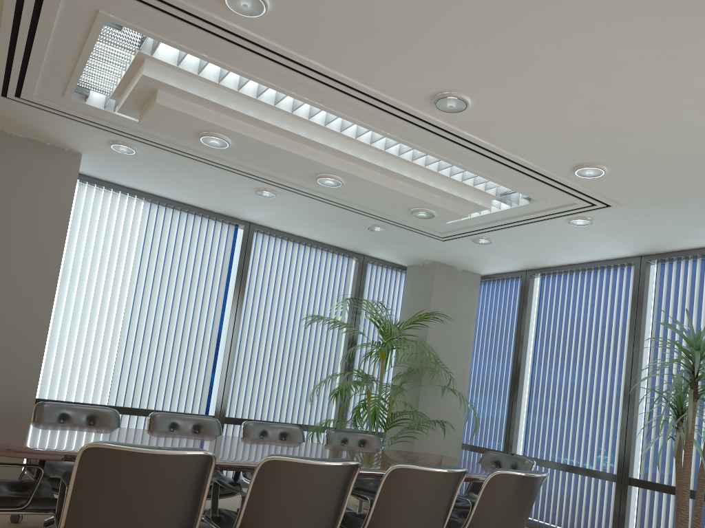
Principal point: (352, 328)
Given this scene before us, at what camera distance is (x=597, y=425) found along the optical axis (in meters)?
6.49

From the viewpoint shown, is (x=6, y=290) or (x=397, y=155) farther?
(x=6, y=290)

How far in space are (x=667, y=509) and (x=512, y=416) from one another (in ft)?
6.57

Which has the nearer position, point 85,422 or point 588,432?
point 85,422

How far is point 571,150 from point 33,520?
4634mm

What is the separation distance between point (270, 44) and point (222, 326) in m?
4.17

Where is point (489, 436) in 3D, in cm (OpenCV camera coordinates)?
(176, 139, 781)

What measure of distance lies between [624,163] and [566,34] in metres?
1.59

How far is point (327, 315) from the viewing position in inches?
304

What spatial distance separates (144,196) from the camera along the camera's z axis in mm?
6409

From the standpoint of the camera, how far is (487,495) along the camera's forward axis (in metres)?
4.16

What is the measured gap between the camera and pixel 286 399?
24.2 ft

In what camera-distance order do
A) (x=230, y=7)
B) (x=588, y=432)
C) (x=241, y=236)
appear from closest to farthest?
(x=230, y=7) → (x=588, y=432) → (x=241, y=236)

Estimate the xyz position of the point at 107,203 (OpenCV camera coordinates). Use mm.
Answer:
(-2554, -1306, 6317)

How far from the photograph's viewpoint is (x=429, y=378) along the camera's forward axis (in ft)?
25.0

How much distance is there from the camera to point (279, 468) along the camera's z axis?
320 centimetres

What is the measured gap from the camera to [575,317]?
22.8 ft

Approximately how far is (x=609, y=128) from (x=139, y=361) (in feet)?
16.4

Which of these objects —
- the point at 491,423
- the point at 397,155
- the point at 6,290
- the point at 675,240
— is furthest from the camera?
the point at 491,423

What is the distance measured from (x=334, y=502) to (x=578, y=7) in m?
2.74

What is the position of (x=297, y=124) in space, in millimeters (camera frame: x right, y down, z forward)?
(-381, -1409, 4178)

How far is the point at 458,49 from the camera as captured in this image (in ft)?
10.2

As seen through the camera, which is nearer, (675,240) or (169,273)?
(675,240)
